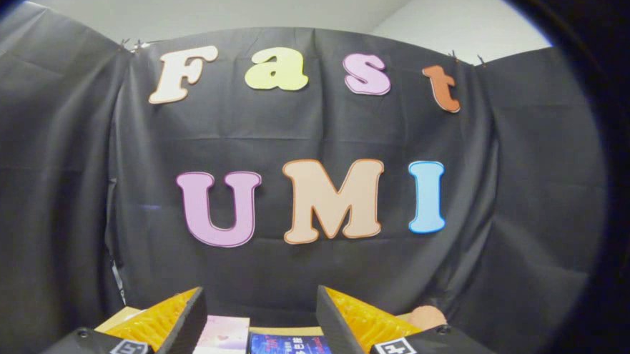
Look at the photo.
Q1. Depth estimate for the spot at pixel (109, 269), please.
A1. 63.8 cm

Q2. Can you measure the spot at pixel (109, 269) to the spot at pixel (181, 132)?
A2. 76.1 cm

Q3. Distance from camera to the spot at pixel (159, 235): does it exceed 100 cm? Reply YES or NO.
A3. NO

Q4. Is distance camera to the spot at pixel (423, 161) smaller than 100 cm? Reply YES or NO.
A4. YES

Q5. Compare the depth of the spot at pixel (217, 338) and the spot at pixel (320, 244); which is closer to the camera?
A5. The spot at pixel (217, 338)

